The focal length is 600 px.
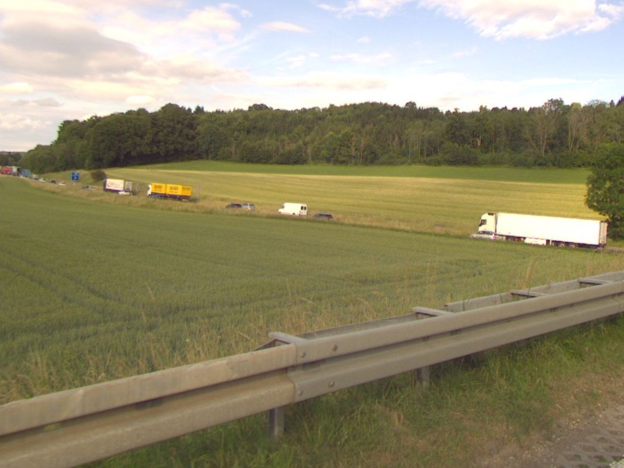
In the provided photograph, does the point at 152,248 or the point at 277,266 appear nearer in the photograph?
the point at 277,266

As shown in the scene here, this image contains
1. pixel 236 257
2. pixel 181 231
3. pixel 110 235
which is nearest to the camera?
pixel 236 257

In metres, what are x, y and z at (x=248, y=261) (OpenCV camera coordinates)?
(-5.05, 2.03, 47.48)

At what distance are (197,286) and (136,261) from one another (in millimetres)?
10856

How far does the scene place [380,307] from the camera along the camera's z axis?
30.1 metres

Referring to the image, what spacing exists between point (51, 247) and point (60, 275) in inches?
467

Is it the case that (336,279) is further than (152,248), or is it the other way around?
(152,248)

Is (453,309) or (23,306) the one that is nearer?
(23,306)

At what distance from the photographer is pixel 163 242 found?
5631cm

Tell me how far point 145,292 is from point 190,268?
9977 millimetres

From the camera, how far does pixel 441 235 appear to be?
3071 inches

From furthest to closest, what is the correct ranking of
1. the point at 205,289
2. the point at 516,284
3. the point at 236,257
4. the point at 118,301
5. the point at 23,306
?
the point at 236,257 → the point at 516,284 → the point at 205,289 → the point at 118,301 → the point at 23,306

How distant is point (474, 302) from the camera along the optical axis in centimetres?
3371

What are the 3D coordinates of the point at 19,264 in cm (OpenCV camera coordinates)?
(-1814, 182, 3723)

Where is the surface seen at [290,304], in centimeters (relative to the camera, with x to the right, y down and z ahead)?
(-109, 351, 3101)

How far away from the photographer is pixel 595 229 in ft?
240

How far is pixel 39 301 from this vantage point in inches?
1099

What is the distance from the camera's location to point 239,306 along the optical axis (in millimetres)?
30596

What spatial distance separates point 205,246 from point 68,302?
26.7m

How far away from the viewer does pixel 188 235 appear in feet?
212

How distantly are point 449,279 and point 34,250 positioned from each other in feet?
99.9

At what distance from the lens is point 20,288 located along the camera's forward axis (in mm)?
30091

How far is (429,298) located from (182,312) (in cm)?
1434
